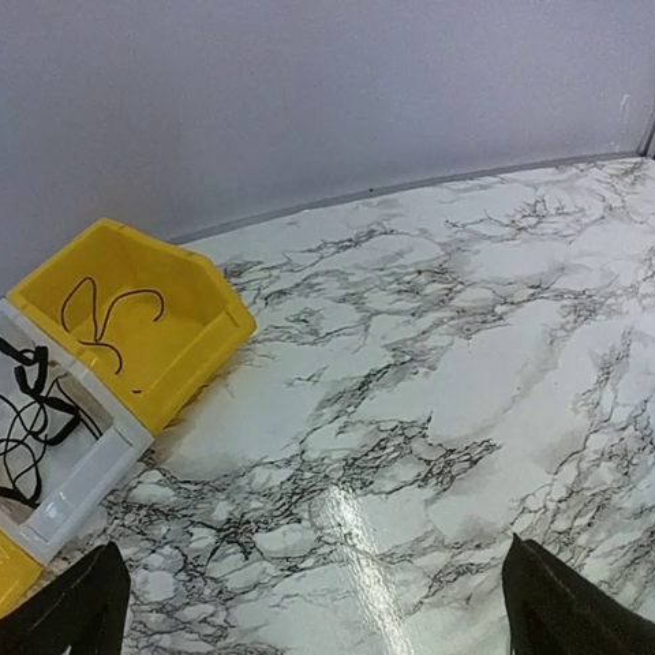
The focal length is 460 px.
Question: Destination is the white bin seen at [79, 470]. Moving the yellow bin seen at [141, 307] there: closer to the camera or farther from the camera?
Answer: closer

Question: In the camera image, which side of the yellow bin seen at [141, 307] is the hand on: right or left?
Answer: right

Question: If the robot's other arm moved the white bin seen at [79, 470] into line with this gripper, toward which side of the image would it move it?
Answer: right

Question: Image-space vertical direction of the yellow bin seen at [141, 307] relative to the white bin seen at [79, 470]: up or down?
Answer: up

